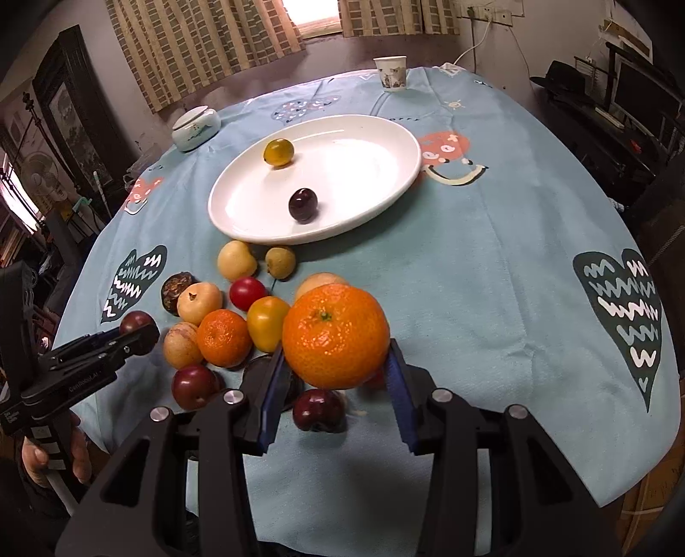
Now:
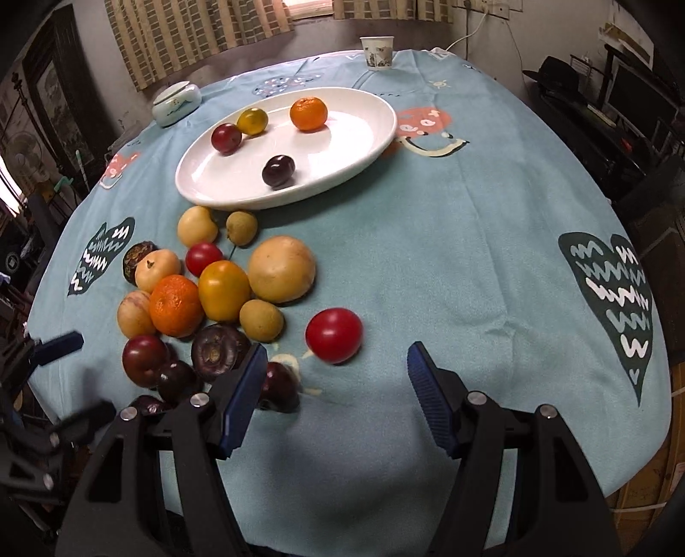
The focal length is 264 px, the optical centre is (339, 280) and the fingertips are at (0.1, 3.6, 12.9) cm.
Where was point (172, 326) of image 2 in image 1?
[224, 358]
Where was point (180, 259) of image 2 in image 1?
[221, 290]
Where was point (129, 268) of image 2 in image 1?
[168, 299]
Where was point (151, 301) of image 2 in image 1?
[198, 333]
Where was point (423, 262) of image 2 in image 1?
[451, 293]
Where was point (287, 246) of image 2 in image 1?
[328, 282]
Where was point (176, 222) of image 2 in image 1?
[214, 254]
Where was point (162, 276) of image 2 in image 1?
[206, 309]
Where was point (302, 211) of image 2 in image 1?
[337, 245]
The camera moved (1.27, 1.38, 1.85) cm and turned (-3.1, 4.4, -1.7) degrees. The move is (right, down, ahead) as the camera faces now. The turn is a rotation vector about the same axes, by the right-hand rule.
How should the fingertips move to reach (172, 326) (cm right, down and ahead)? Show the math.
Match in image 1: (224, 358)
Lens distortion: too large to triangulate
Estimated depth ≈ 15.5 cm
Right of the camera ≈ -11.6 cm
Down from the camera ≈ 3.2 cm
Offset = (right, down, depth) - fingertips = (-11.6, 3.2, 15.5) - (0.1, 3.6, 12.9) = (-11.7, -0.4, 2.6) cm
Would closing now pinch that exact spot? no
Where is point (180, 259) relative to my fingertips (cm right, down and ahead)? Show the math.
Match in image 1: (221, 290)
Lens distortion: too large to triangulate
Estimated depth ≈ 21.2 cm
Right of the camera ≈ -14.8 cm
Down from the camera ≈ -2.0 cm
Offset = (right, down, depth) - fingertips = (-14.8, -2.0, 21.2) - (0.1, 3.6, 12.9) = (-14.9, -5.6, 8.3) cm
Would closing now pinch that exact spot? no
